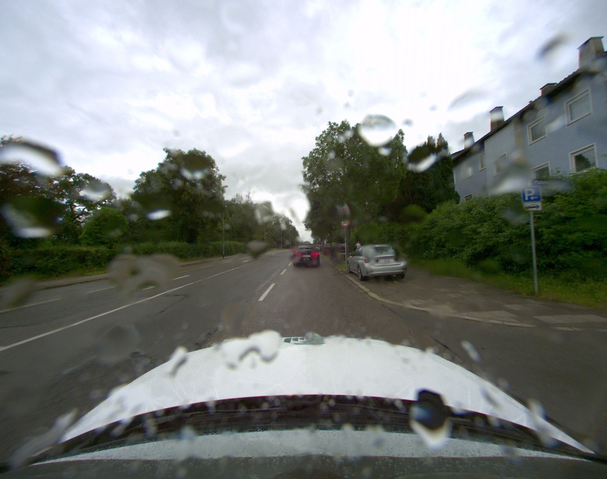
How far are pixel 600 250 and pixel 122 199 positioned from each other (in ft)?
196

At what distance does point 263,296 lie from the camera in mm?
7554

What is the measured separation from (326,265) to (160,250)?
1579 cm

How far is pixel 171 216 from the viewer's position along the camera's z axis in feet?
90.5

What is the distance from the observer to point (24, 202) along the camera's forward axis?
40.5 ft

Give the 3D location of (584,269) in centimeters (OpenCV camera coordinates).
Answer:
(715, 75, 648)

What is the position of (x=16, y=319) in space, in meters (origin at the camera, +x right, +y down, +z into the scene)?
(-6.28, 1.73, 5.41)

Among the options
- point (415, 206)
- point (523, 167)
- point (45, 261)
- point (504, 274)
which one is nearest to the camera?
point (504, 274)

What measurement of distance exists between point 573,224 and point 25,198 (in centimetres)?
2375

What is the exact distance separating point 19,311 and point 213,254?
30.2m

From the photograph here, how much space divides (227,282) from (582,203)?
442 inches

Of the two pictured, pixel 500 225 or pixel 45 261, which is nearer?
pixel 500 225

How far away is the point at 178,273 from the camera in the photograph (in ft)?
49.8

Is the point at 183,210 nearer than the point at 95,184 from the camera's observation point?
Yes

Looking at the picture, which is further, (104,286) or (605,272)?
(104,286)

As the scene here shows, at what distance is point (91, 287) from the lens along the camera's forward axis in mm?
10272

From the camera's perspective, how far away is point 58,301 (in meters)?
7.56

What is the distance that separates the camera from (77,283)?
39.5 ft

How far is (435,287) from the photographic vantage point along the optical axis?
812 cm

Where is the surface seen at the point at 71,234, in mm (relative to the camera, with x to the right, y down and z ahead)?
(-40686, -930, 43588)

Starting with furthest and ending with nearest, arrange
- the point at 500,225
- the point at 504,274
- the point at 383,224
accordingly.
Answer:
the point at 383,224, the point at 500,225, the point at 504,274

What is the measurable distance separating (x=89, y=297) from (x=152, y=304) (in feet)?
10.4

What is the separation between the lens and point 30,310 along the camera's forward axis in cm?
640
